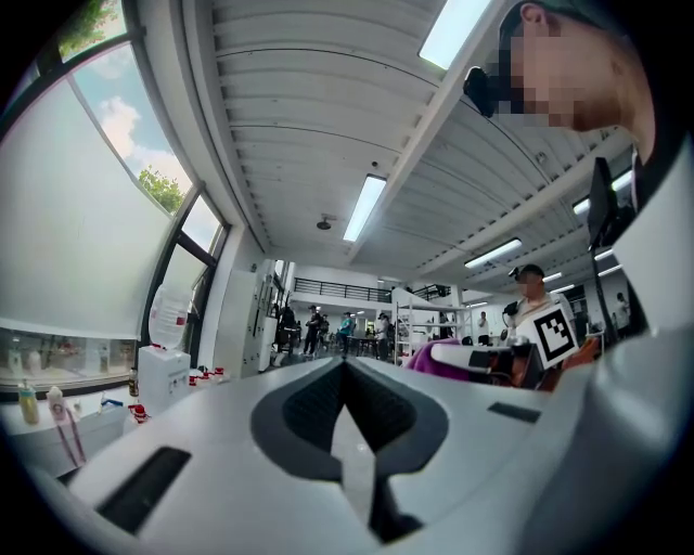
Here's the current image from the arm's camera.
distance from camera to pixel column 293, row 359 (meters): 3.83
farther target (pixel column 470, row 267, pixel column 381, row 301): pixel column 381, row 301
Distance (pixel column 293, row 359, pixel column 381, row 301) (meters): 2.81
Distance (pixel column 390, row 188, pixel column 291, row 268) (meters): 3.49
depth order pixel column 390, row 188 vs pixel column 266, row 241 - farther: pixel column 266, row 241
farther from viewpoint pixel column 291, row 268 vs pixel column 217, row 248: pixel column 291, row 268
